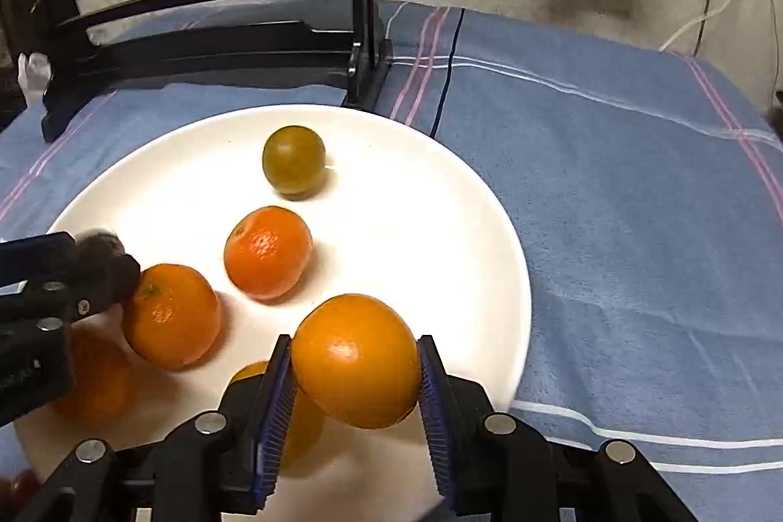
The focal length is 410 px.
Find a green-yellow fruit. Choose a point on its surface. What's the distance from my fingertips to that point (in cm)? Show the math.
Where the fingertips would meet: pixel (360, 356), depth: about 12.9 cm
Green-yellow fruit: pixel (294, 160), depth: about 21.8 cm
Forward = object depth - fingertip depth = 21.8 - 12.9 = 8.9 cm
Right of the fingertips: about -3.5 cm
Down from the fingertips: about -8.1 cm
Distance = sqrt(forward^2 + right^2 + down^2) = sqrt(8.9^2 + (-3.5)^2 + (-8.1)^2) = 12.5 cm
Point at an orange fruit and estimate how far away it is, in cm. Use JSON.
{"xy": [355, 359], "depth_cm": 9.6}
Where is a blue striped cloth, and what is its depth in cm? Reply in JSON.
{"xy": [654, 203], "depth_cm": 22.6}
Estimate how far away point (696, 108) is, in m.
0.30
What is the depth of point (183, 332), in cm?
15.1
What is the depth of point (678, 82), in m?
0.34
